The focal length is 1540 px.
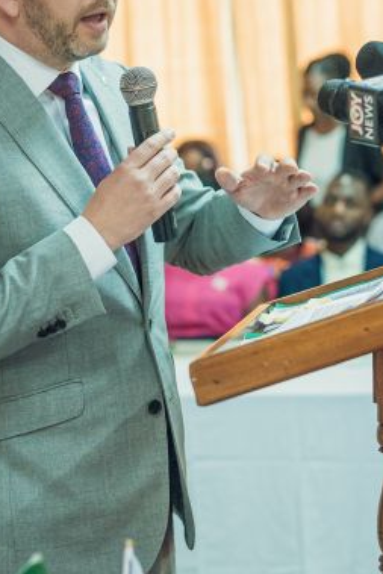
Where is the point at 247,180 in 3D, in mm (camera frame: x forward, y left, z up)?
(2022, -73, 138)

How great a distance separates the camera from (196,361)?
1.74m

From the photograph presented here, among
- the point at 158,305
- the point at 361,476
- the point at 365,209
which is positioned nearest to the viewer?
the point at 158,305

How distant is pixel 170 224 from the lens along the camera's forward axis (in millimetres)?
2050

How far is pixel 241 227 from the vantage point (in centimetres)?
208

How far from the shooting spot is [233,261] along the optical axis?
6.98ft

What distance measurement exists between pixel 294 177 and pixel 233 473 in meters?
1.75

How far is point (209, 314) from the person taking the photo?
4.41 meters

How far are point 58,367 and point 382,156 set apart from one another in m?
3.57

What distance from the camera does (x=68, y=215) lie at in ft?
6.35

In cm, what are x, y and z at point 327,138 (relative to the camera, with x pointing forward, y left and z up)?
(544, -48, 52)

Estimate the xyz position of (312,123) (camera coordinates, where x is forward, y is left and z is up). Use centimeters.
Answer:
(552, -43, 58)

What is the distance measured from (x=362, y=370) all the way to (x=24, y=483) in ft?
6.57

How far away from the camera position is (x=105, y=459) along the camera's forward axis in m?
1.95

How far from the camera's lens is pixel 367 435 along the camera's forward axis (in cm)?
357

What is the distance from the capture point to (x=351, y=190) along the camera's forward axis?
4.76m

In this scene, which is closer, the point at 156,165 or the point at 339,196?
the point at 156,165

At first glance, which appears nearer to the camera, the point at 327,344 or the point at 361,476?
the point at 327,344

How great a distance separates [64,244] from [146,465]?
1.13 feet

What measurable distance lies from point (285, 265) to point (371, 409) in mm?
1671

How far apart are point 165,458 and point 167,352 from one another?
0.49 ft

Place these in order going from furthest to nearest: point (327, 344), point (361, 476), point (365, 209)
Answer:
1. point (365, 209)
2. point (361, 476)
3. point (327, 344)

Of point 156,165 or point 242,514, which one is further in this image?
point 242,514
